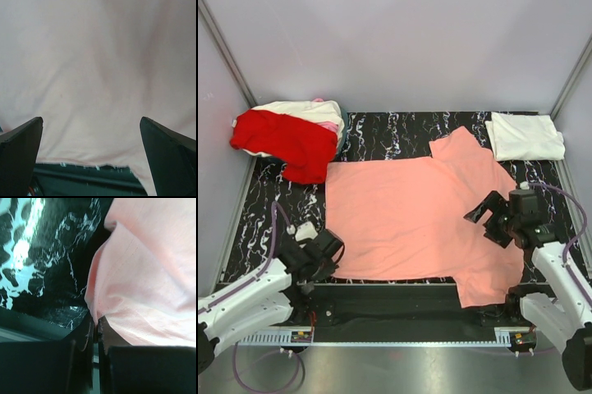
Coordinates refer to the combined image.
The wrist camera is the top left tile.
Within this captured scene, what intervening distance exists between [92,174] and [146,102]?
0.206 m

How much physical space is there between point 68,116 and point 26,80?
4.62 inches

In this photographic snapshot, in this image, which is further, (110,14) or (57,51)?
(57,51)

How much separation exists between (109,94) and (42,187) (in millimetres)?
419

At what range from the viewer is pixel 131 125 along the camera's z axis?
24.4 centimetres

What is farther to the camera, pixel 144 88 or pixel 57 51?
pixel 57 51

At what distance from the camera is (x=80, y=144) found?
0.324 meters

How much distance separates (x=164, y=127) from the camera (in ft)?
0.388

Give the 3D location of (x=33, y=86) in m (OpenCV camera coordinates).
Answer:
(-0.126, -0.023, 0.337)

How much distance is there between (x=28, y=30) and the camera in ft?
0.938

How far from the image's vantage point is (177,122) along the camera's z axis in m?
0.205

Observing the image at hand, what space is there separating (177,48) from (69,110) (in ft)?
0.648

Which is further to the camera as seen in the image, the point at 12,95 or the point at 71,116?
the point at 12,95

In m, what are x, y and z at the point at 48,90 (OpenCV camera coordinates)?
(-0.092, -0.013, 0.317)

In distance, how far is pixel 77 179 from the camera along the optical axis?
1.261 ft

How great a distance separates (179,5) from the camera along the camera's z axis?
0.160 meters

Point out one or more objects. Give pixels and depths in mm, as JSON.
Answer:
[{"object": "pink cloth", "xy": [91, 70], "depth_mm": 245}]

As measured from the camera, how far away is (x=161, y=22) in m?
0.174
